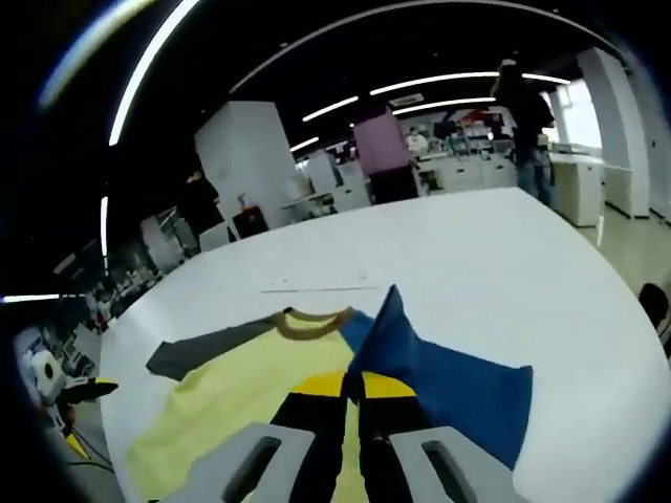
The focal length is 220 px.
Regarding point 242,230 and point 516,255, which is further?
point 242,230

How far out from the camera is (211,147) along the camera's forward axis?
2425mm

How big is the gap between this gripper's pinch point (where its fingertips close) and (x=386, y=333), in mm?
23

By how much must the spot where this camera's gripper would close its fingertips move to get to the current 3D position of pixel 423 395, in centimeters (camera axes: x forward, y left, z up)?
(4.1, -5.6, -5.8)

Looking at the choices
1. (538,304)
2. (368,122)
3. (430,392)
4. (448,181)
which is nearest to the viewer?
(430,392)

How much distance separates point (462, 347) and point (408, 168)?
1746 millimetres

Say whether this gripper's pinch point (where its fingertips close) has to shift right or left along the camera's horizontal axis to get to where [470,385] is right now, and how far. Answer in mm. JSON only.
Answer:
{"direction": "right", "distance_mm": 100}

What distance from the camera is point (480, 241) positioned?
39.5 cm

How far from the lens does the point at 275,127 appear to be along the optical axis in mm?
2855

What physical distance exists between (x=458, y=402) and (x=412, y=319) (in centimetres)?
14.4

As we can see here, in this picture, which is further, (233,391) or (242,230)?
(242,230)

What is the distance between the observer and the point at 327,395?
3.18 inches

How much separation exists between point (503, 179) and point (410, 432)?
2285 millimetres

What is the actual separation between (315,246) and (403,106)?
5797 millimetres

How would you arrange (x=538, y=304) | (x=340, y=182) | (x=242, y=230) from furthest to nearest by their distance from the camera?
(x=242, y=230) > (x=340, y=182) > (x=538, y=304)

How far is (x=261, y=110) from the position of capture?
8.449 ft

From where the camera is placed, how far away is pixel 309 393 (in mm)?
82

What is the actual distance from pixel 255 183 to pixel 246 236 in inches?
27.45

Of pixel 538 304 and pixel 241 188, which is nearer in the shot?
pixel 538 304

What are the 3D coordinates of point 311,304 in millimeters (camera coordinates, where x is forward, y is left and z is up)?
(394, 64, -63)

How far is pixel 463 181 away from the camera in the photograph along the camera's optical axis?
1776mm

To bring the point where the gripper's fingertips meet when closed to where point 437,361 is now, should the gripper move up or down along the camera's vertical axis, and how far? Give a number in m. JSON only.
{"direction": "down", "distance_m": 0.040}

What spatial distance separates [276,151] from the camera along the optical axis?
2.896 metres

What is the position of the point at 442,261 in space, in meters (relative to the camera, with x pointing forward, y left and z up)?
(0.379, -0.173, 0.014)

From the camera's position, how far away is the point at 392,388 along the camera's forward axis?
0.290ft

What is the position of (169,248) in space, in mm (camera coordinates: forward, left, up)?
(3948, 4158, 479)

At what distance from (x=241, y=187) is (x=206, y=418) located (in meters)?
2.987
